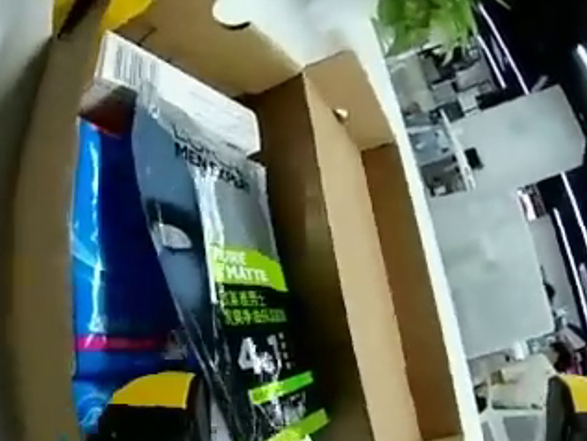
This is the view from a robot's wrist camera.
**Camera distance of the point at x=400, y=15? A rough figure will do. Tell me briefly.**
The point at x=400, y=15 sits 58 centimetres from the camera.

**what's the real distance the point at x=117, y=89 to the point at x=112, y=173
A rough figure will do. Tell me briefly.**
The point at x=117, y=89 and the point at x=112, y=173 sit about 4 centimetres from each other.

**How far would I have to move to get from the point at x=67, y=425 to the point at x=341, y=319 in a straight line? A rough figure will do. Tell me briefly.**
Measured point to point, the point at x=67, y=425 and the point at x=341, y=319 are 15 centimetres apart.

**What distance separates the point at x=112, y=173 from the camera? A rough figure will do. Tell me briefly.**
Relative to the camera, the point at x=112, y=173 sits at a depth of 15 centimetres.

